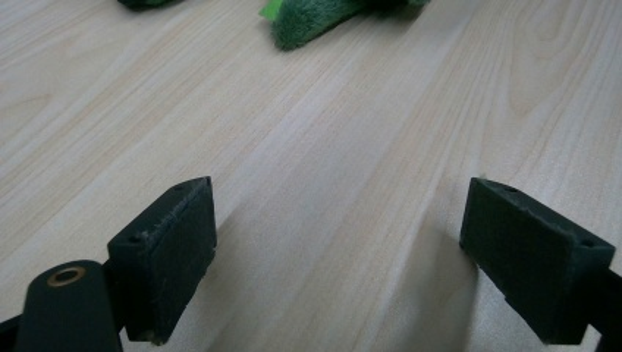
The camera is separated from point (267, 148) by 0.120 metres.
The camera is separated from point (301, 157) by 0.118 metres.
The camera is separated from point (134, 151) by 0.120 metres.
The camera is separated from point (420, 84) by 0.136 metres.
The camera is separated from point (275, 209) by 0.109 metres.
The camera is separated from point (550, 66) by 0.141 metres.
